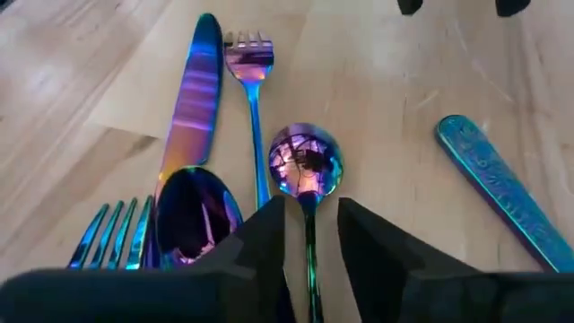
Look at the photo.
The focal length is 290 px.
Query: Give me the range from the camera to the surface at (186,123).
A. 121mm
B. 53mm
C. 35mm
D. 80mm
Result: A
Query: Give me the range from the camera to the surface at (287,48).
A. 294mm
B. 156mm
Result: B
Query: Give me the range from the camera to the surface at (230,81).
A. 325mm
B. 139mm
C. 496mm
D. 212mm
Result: B
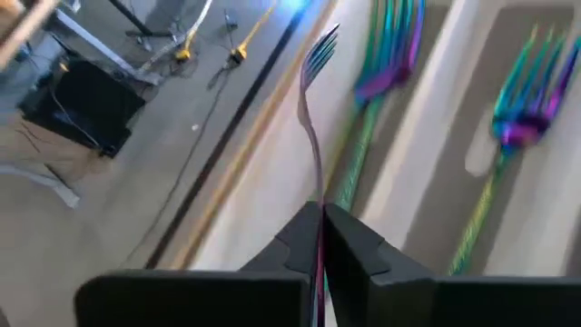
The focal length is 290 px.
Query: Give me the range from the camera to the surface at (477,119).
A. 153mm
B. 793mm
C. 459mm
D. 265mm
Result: A
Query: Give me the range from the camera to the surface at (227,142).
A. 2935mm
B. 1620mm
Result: B
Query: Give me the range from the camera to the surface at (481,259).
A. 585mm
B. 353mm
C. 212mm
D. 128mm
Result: D
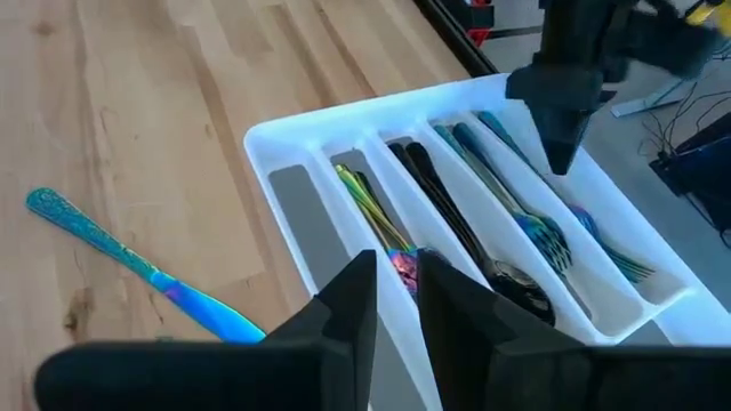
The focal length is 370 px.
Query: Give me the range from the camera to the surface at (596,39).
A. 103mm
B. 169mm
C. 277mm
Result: C
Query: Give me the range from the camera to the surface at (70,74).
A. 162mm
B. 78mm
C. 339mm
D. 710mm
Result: C
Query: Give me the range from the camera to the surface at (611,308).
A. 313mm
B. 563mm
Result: A
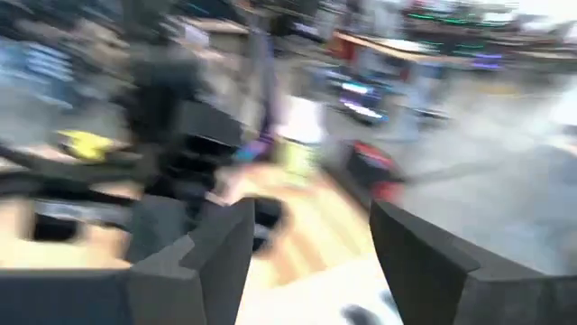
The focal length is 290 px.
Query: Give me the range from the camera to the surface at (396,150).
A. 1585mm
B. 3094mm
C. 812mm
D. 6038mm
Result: B
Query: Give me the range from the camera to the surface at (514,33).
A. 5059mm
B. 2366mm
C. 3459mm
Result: C
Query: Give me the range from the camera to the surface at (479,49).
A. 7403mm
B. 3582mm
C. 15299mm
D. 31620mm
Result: B
